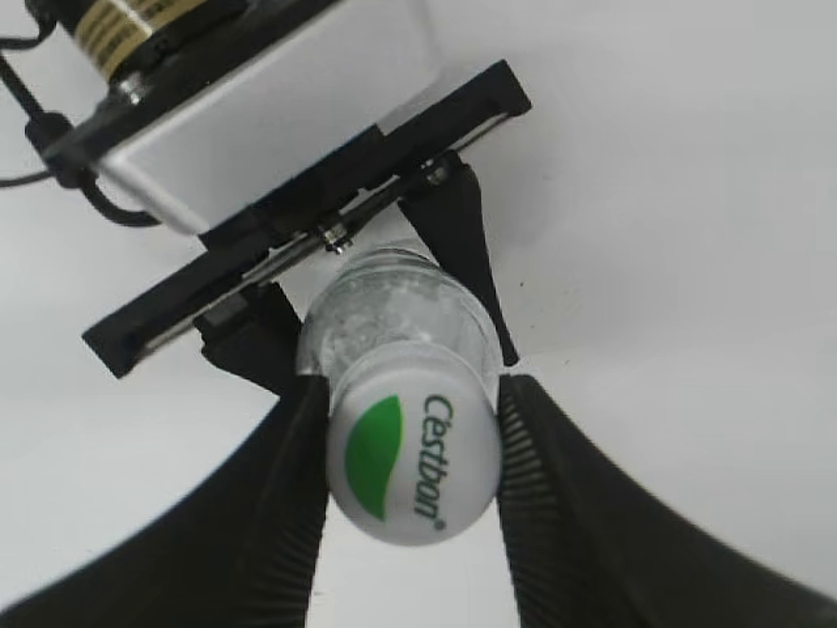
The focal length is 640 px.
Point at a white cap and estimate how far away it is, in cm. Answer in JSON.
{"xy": [413, 437], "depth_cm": 10.3}
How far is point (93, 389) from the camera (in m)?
0.279
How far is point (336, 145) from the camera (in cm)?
12.6
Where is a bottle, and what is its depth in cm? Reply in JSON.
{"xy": [406, 346], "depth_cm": 11.3}
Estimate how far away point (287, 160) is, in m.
0.124
